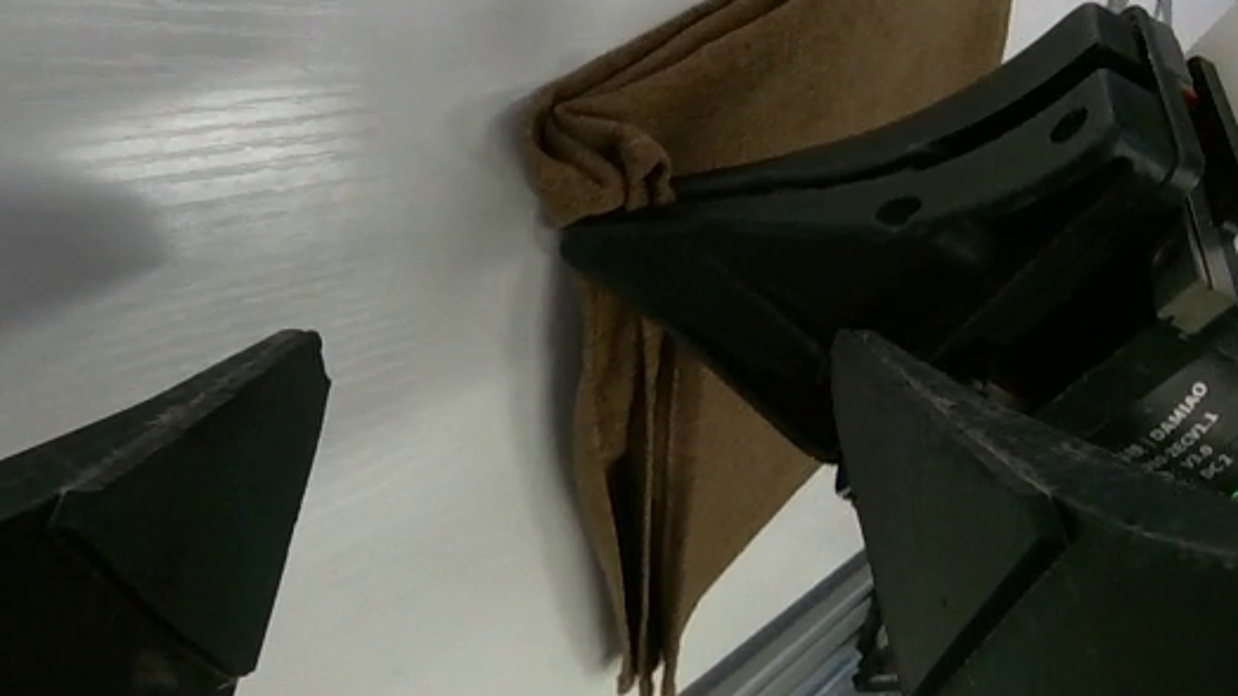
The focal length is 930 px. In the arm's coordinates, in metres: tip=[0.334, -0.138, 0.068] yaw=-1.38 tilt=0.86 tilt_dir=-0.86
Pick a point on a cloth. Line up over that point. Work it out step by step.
Cloth: pixel (881, 17)
Going straight down, the gripper lands at: (371, 222)
Gap right in the image ≈ 0.175 m
Gap up in the image ≈ 0.009 m
Image right, in the arm's axes = (cos(yaw), sin(yaw)) = (cos(-1.38), sin(-1.38)) = (0.190, -0.982)
Image up, in the arm's axes = (-sin(yaw), cos(yaw)) = (0.982, 0.190)
Move = gap right × image right + gap up × image up = 0.175 × (0.190, -0.982) + 0.009 × (0.982, 0.190) = (0.042, -0.170) m
Goal = tip + move = (0.334, -0.138) + (0.042, -0.170) = (0.376, -0.308) m
Length of the move = √(0.042² + (-0.170)²) = 0.175 m
Lined up before moving (within 0.02 m)? 0.175 ≥ 0.02, so no
